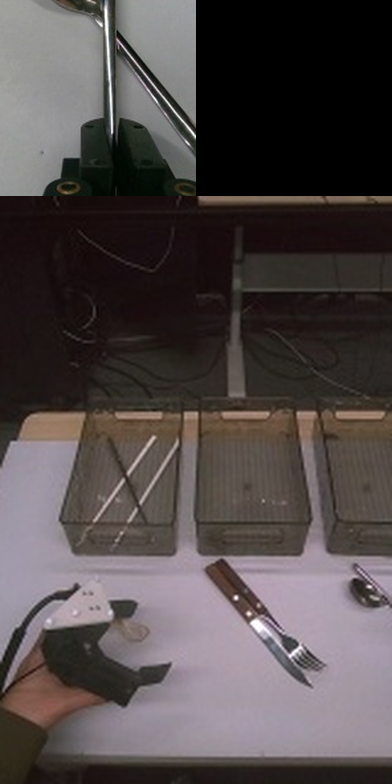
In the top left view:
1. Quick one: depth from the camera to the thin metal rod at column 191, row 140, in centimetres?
11.2
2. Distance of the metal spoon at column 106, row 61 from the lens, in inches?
4.9
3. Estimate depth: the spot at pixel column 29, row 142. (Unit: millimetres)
112
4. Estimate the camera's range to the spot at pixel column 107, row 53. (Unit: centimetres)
12.6
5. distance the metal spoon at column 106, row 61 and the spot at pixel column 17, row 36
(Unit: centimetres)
4.3
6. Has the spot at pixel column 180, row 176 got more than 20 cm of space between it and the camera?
Nope.
